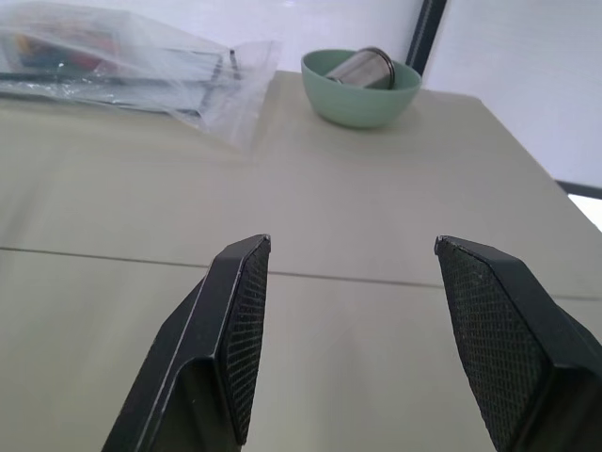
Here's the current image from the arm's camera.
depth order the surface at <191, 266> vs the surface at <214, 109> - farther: the surface at <214, 109>
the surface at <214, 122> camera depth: 0.391 m
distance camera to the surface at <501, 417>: 0.067 m
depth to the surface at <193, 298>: 0.068 m
